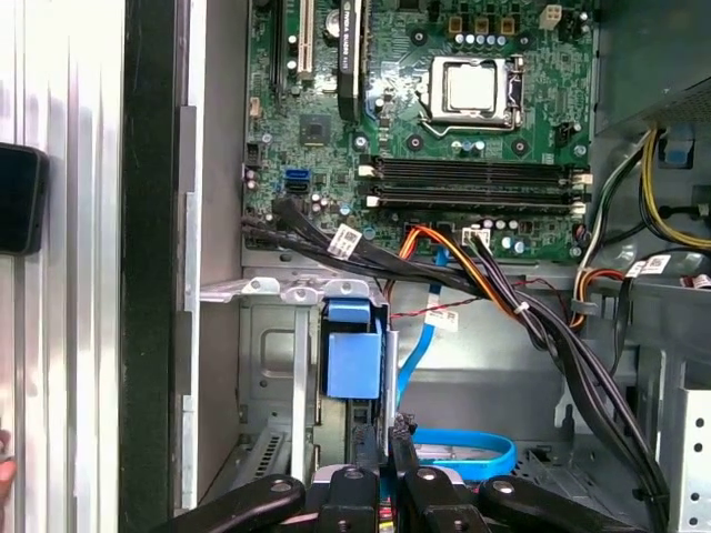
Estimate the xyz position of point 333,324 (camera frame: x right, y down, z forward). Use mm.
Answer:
(-8, 21, 177)

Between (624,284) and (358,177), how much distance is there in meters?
0.181

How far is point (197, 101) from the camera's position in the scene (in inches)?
6.37

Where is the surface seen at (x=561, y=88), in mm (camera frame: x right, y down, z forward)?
(148, -131, 311)

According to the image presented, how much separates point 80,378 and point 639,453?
14.66 inches

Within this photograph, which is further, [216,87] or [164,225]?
[216,87]

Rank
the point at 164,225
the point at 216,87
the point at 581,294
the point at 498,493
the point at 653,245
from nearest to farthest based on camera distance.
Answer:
the point at 498,493 < the point at 164,225 < the point at 216,87 < the point at 581,294 < the point at 653,245

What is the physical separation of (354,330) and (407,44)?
0.229 m

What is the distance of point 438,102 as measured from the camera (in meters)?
0.307

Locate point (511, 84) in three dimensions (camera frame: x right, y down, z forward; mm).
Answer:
(111, -133, 308)

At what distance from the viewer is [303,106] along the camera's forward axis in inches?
12.18

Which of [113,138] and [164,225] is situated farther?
[113,138]

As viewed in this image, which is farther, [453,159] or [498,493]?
[453,159]

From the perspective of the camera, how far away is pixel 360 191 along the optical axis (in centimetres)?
30.1

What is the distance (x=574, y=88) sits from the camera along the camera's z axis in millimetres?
311

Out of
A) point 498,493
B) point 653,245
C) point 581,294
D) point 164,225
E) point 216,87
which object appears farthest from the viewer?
point 653,245

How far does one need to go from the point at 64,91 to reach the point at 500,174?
32.7cm

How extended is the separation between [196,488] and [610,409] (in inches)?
8.05

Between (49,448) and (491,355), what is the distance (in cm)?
35.1

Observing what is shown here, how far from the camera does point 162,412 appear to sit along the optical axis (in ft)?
0.524

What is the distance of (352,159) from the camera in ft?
1.020

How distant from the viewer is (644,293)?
0.807ft

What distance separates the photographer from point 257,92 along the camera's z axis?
30.9 centimetres
